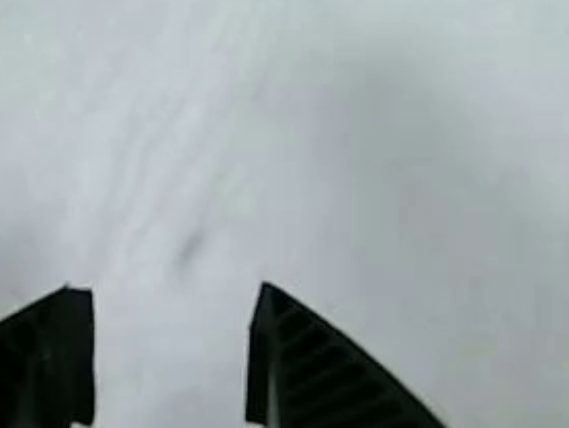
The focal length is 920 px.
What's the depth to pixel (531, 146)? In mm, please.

236

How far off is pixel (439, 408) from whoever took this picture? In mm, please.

199

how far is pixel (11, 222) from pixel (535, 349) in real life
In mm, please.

116

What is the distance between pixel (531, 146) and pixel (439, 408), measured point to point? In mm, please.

73

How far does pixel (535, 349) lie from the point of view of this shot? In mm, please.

210

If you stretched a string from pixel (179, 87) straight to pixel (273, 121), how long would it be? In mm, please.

24

